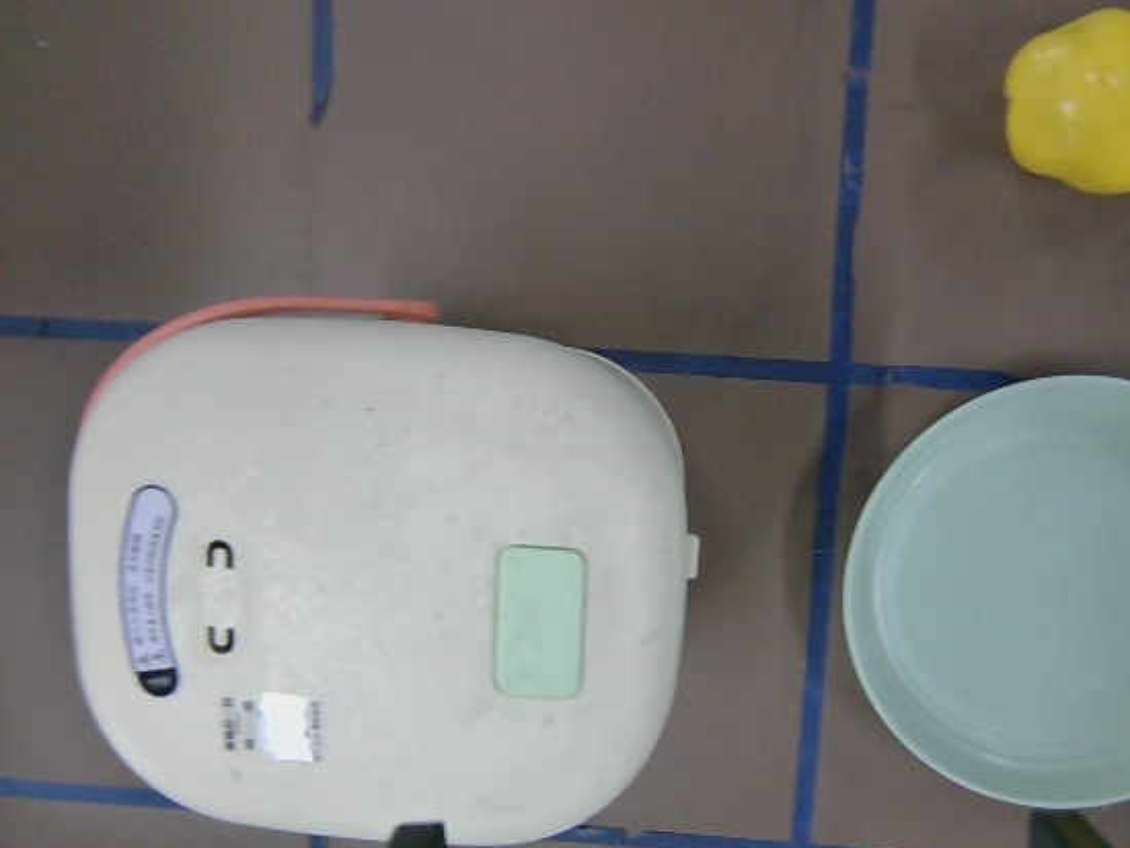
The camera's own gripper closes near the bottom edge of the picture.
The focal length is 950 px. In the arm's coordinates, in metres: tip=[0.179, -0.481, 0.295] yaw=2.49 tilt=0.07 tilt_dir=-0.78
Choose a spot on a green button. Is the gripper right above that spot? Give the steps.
Green button: at (541, 580)
Spot straight below the gripper: (731, 562)
Gap right in the image ≈ -0.054 m
Gap up in the image ≈ 0.025 m
Image right, in the arm's axes = (cos(yaw), sin(yaw)) = (cos(2.49), sin(2.49)) = (-0.795, 0.606)
Image up, in the arm's axes = (-sin(yaw), cos(yaw)) = (-0.606, -0.795)
Move = gap right × image right + gap up × image up = -0.054 × (-0.795, 0.606) + 0.025 × (-0.606, -0.795) = (0.028, -0.053) m
Goal = tip + move = (0.179, -0.481) + (0.028, -0.053) = (0.207, -0.534) m
Length of the move = √(0.028² + (-0.053)²) = 0.060 m
Lined up (within 0.02 m)? 0.060 ≥ 0.02, so no
